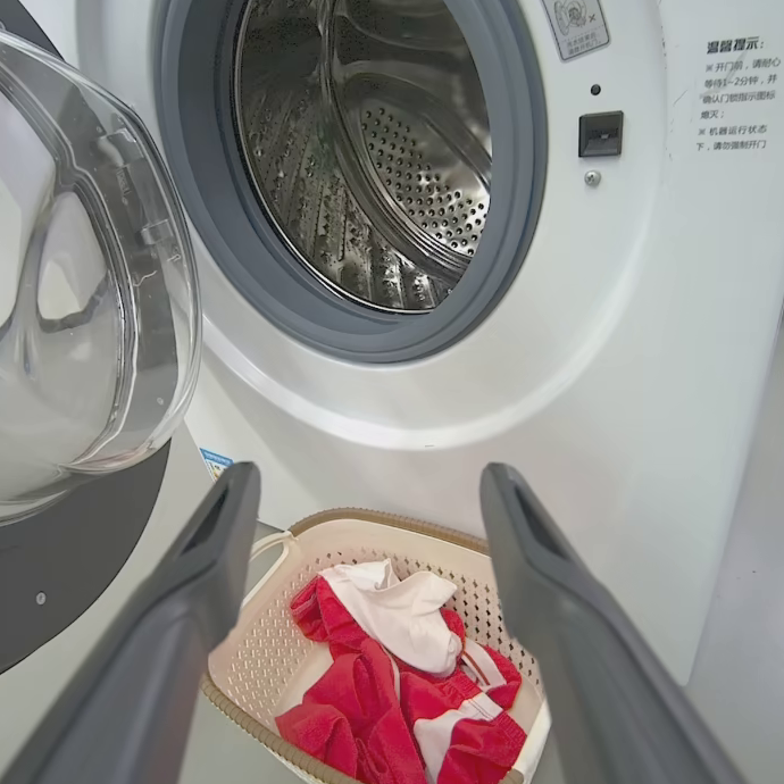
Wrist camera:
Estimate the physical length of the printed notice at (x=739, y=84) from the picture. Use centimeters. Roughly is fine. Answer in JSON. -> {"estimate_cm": 5}
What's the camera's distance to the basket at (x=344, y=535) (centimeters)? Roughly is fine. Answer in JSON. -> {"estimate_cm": 57}
